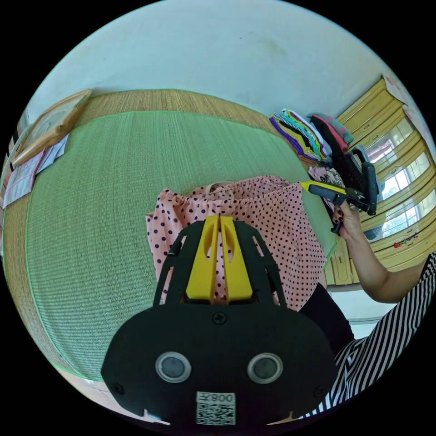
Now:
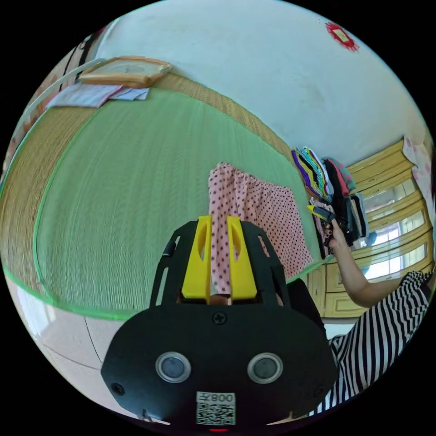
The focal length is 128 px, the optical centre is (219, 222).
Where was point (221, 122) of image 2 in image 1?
[159, 123]
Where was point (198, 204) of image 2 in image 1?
[143, 269]
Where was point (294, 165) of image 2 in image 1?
[277, 135]
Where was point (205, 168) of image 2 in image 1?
[141, 208]
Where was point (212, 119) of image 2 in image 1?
[145, 126]
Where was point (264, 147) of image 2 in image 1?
[230, 129]
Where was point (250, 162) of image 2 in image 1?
[211, 160]
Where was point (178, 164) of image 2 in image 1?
[106, 223]
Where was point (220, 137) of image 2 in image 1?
[158, 146]
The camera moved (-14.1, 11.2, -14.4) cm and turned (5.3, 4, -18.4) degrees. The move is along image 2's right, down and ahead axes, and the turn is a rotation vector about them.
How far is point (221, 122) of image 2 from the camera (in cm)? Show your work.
In image 1: (159, 123)
Lens distortion: too large to triangulate
Estimated depth ≈ 54.0 cm
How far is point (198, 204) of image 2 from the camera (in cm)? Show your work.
In image 1: (143, 269)
Lens distortion: too large to triangulate
Estimated depth ≈ 35.4 cm
